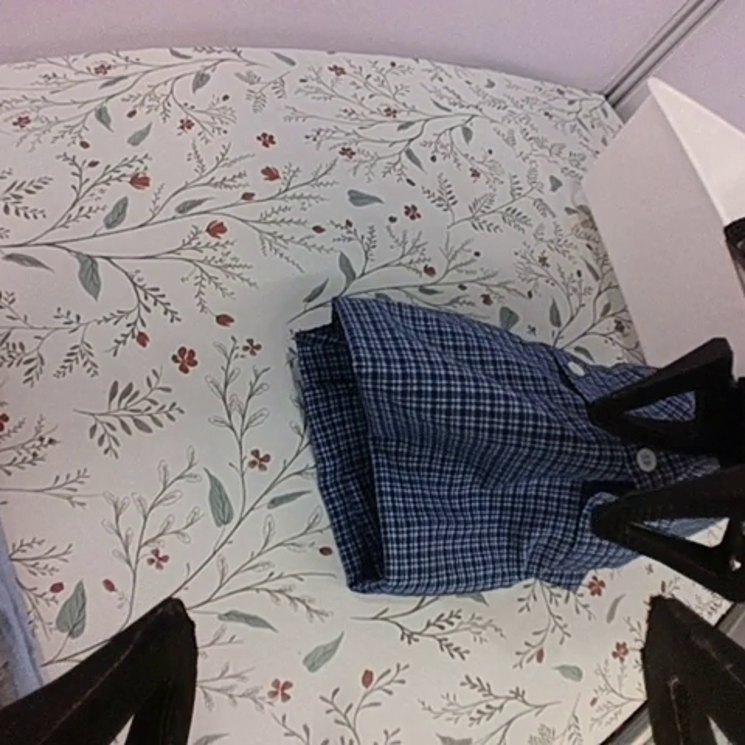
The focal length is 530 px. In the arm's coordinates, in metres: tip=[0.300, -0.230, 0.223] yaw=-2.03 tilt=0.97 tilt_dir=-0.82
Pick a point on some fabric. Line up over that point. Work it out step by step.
Fabric: at (464, 466)
Spot straight below the gripper: (243, 603)
Gap right in the picture ≈ 0.112 m
Gap up in the picture ≈ 0.084 m
Picture right, in the arm's axes = (cos(yaw), sin(yaw)) = (cos(-2.03), sin(-2.03)) = (-0.443, -0.896)
Picture up, in the arm's axes = (-sin(yaw), cos(yaw)) = (0.896, -0.443)
Move = gap right × picture right + gap up × picture up = 0.112 × (-0.443, -0.896) + 0.084 × (0.896, -0.443) = (0.026, -0.138) m
New position = tip + move = (0.300, -0.230) + (0.026, -0.138) = (0.326, -0.368) m
Length of the move = √(0.026² + (-0.138)²) = 0.140 m
Lined up before moving (within 0.02 m)? 0.140 ≥ 0.02, so no
